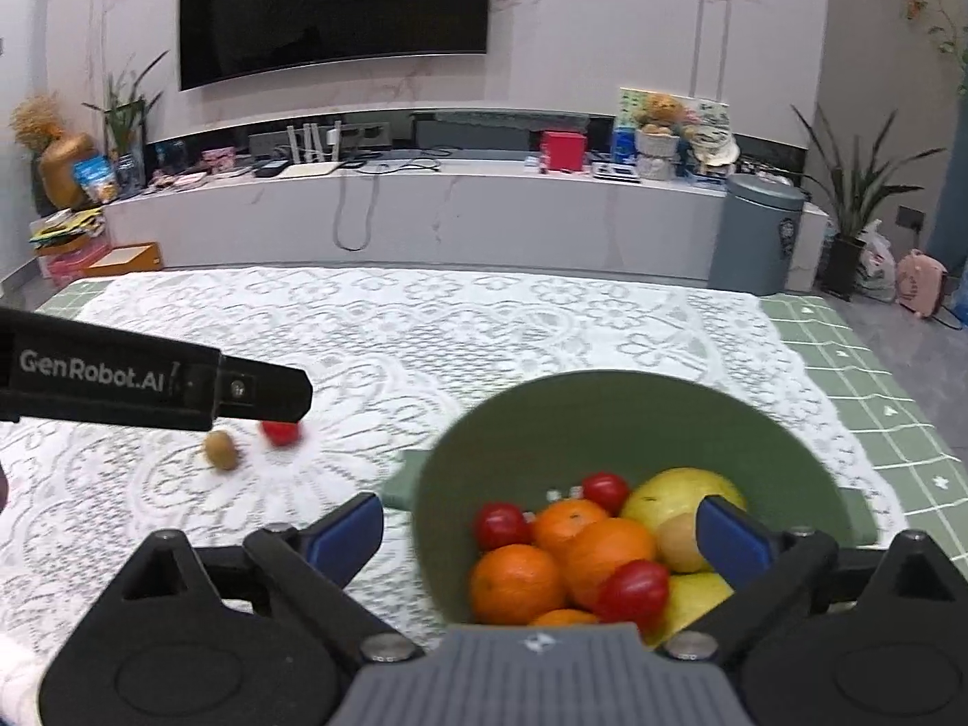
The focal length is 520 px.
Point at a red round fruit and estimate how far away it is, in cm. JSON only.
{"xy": [501, 523], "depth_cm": 24.3}
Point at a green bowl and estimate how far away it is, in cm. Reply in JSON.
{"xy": [539, 436], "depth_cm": 27.8}
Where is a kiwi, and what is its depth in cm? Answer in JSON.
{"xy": [219, 446], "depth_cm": 29.3}
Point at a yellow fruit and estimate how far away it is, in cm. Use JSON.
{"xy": [676, 492], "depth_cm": 24.1}
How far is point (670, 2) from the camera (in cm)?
134.9
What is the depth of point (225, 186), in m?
1.447
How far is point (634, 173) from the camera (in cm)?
158.0
